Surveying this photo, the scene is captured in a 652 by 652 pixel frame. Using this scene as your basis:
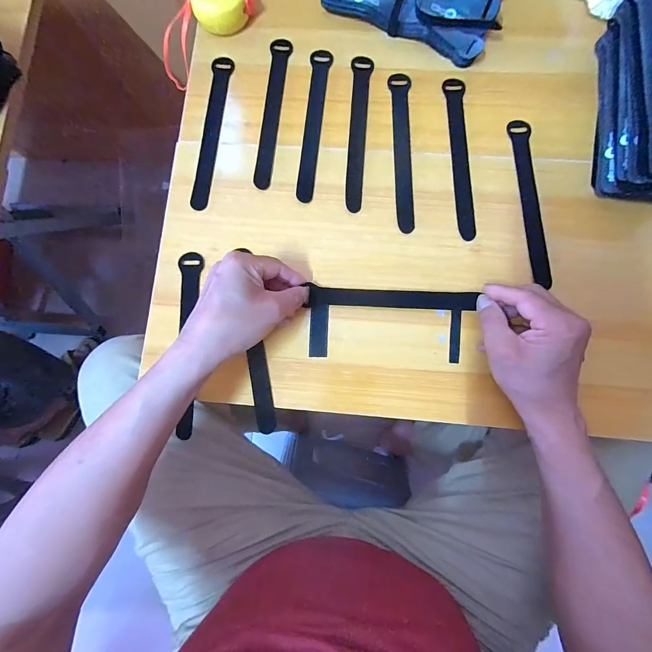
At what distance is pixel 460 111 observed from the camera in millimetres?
373

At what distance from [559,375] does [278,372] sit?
253 millimetres

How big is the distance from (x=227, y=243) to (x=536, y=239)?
1.118 ft

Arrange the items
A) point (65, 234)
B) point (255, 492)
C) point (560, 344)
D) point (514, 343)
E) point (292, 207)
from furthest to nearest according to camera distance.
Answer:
point (65, 234), point (255, 492), point (292, 207), point (514, 343), point (560, 344)

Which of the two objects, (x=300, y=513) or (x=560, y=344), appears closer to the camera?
(x=560, y=344)

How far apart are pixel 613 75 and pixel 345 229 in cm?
32.4

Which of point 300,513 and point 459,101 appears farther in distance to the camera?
point 300,513

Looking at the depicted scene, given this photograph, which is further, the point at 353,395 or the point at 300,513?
the point at 300,513

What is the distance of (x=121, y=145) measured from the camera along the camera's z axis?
740mm

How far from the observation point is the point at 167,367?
25.0 centimetres

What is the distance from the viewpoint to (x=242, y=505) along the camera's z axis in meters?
0.406

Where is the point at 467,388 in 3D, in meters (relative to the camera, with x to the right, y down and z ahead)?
(0.144, 0.064, 0.324)

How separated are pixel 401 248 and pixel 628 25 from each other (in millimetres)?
309

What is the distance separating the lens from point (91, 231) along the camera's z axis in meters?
0.794

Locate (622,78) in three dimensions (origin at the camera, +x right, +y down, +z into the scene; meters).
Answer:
(0.300, -0.250, 0.323)

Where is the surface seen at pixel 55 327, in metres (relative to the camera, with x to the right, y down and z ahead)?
(-0.802, 0.005, 0.946)

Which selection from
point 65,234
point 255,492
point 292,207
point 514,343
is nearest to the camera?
point 514,343

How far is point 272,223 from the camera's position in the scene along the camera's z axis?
367mm

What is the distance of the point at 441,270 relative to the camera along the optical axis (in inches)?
13.76

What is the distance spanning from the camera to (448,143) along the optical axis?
36.6cm

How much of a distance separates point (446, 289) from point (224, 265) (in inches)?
9.07

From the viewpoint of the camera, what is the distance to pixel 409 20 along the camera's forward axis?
375 millimetres

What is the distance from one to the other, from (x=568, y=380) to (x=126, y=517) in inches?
15.16
